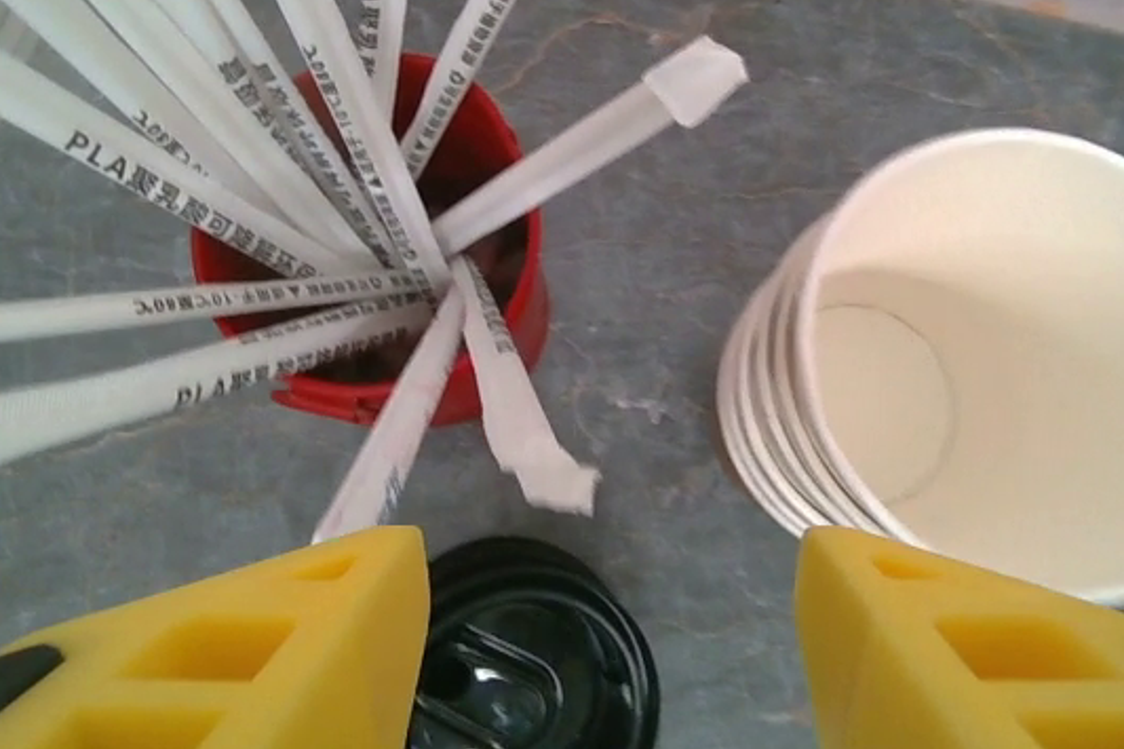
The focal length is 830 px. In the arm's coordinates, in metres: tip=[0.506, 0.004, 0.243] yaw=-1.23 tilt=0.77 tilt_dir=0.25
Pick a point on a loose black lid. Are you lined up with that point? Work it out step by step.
Loose black lid: pixel (536, 678)
Spot straight below the gripper: (565, 539)
Gap right in the image ≈ -0.009 m
Gap up in the image ≈ -0.040 m
Image right, in the arm's axes = (cos(yaw), sin(yaw)) = (cos(-1.23), sin(-1.23)) = (0.334, -0.942)
Image up, in the arm's axes = (-sin(yaw), cos(yaw)) = (0.942, 0.334)
Move = gap right · image right + gap up · image up = -0.009 · (0.334, -0.942) + (-0.040) · (0.942, 0.334) = (-0.041, -0.005) m
New position = tip + move = (0.506, 0.004) + (-0.041, -0.005) = (0.465, -0.001) m
Length of the move = √((-0.041)² + (-0.005)²) = 0.041 m
Lined up (within 0.02 m)? 0.041 ≥ 0.02, so no
